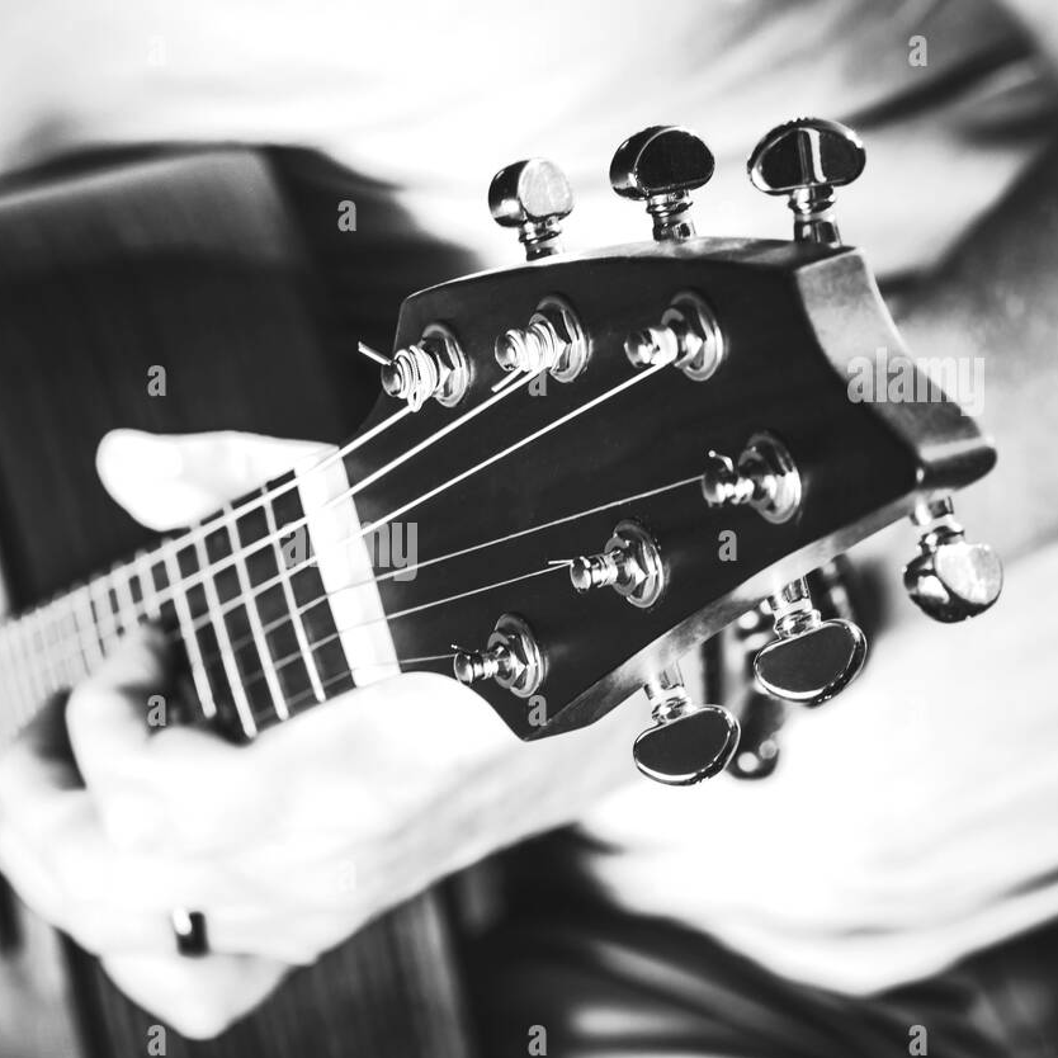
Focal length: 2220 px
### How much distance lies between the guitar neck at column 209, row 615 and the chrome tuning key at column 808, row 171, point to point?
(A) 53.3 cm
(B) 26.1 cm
(B)

